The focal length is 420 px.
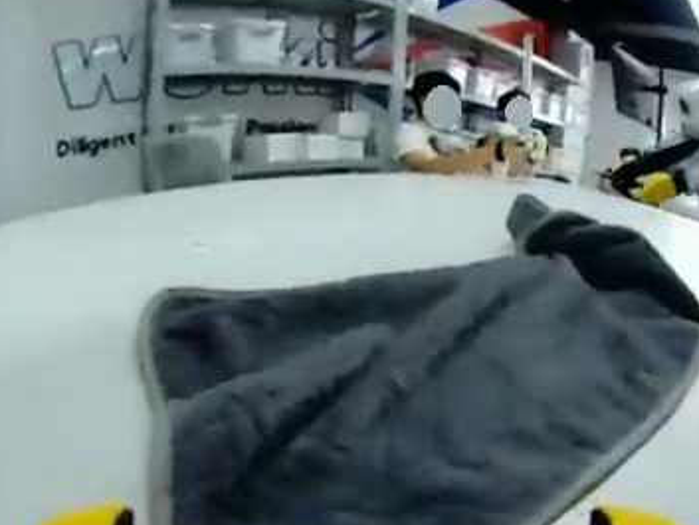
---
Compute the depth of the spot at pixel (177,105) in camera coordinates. approx. 93.1 inches
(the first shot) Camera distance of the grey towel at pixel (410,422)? approx. 7.3 inches
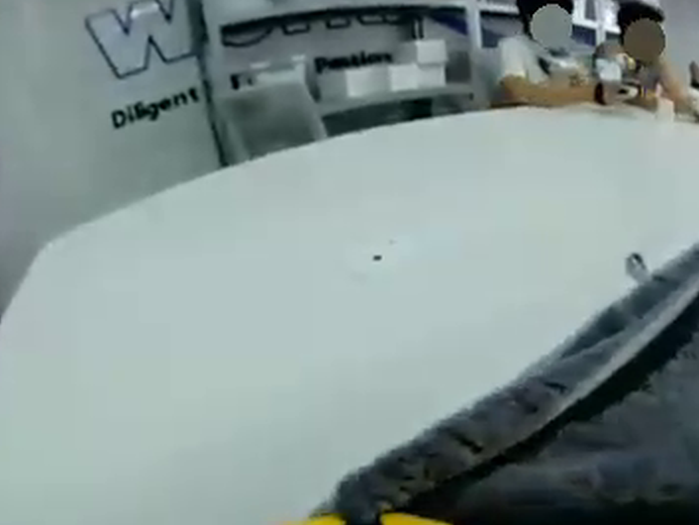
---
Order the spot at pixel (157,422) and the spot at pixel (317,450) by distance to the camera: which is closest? the spot at pixel (317,450)
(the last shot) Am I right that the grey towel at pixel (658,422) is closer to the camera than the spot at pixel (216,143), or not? yep
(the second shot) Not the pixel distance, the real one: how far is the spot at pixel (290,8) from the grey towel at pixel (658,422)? approx. 79.6 inches
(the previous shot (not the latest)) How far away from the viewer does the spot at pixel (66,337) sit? approx. 10.8 inches
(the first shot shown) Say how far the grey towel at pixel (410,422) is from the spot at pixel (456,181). approx. 45.2 inches
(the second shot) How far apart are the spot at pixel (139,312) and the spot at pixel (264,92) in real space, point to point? approx. 42.3 inches
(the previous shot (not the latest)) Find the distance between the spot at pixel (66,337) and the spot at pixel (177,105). approx. 98.6 inches
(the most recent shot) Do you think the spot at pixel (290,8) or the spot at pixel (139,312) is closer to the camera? the spot at pixel (139,312)
